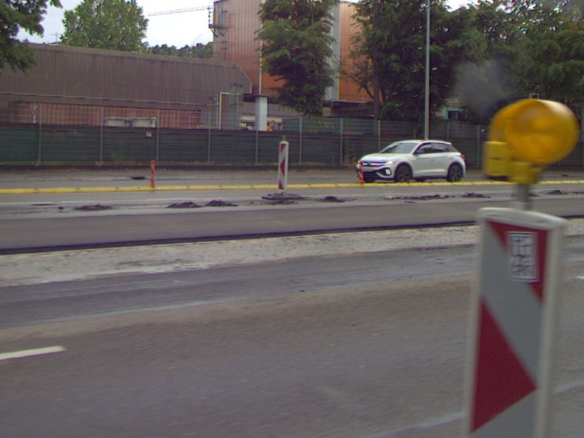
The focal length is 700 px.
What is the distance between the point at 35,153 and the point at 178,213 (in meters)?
16.2

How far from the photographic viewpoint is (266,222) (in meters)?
11.1

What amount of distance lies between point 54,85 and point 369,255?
135 ft

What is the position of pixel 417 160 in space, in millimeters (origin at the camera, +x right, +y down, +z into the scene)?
(4238, -1953, 24644)

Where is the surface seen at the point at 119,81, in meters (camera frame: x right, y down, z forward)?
(-12.31, -9.39, 48.19)

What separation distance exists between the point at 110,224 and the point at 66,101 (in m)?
32.7

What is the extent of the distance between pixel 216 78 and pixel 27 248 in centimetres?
4595

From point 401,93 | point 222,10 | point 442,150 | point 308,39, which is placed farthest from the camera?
point 222,10

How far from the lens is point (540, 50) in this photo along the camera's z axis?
145 ft

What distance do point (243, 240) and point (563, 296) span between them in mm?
4237

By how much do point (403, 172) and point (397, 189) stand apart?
248 inches

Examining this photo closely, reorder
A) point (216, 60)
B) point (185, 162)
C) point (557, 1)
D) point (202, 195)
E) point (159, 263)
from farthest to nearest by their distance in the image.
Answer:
point (216, 60) → point (557, 1) → point (185, 162) → point (202, 195) → point (159, 263)

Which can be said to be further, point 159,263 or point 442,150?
point 442,150

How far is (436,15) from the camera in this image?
35971mm

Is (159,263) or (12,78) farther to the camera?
(12,78)

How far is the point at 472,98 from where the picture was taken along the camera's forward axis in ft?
137

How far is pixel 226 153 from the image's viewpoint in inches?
1215

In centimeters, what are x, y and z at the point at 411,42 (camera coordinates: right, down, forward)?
(610, -881, 3629)

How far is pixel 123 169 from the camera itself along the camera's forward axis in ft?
80.6

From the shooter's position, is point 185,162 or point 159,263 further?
point 185,162

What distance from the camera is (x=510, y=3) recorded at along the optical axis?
48052mm

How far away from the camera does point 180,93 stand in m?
51.3

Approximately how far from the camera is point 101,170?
2325 cm
